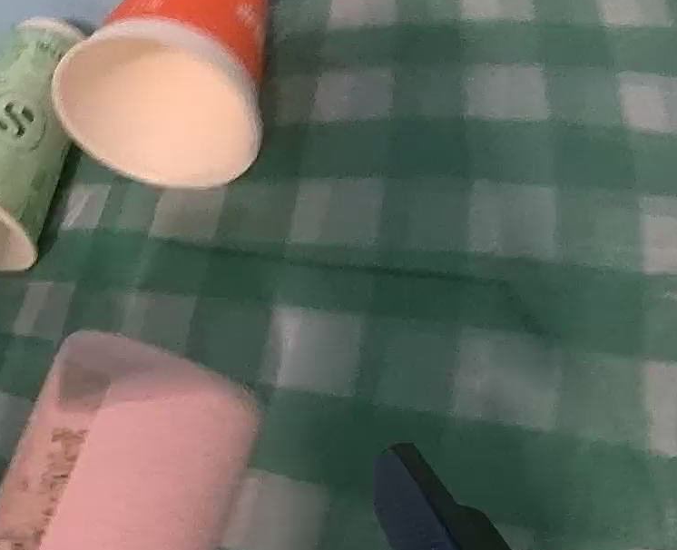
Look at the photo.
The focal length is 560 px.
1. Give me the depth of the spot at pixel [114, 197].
I'd say 10.2 in.
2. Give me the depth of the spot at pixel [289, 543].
I'd say 6.7 in.
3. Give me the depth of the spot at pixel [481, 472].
I'd say 6.4 in.
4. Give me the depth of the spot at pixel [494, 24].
I'd say 9.2 in.
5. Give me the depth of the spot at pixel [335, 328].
I'd say 7.8 in.
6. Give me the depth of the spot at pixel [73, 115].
I'd say 8.3 in.
